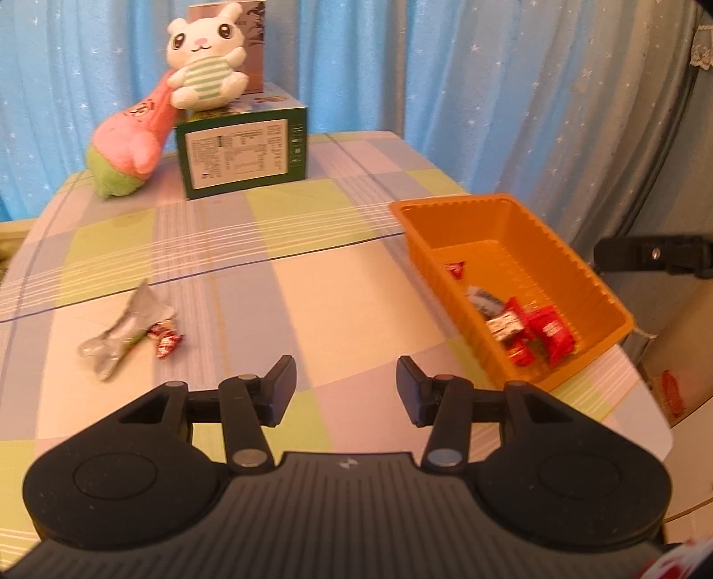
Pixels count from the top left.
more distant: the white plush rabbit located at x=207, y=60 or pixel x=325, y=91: pixel x=325, y=91
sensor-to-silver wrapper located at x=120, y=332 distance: 27.3 cm
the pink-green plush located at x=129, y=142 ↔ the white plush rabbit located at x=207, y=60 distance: 18.3 cm
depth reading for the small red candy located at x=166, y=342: 28.1 cm
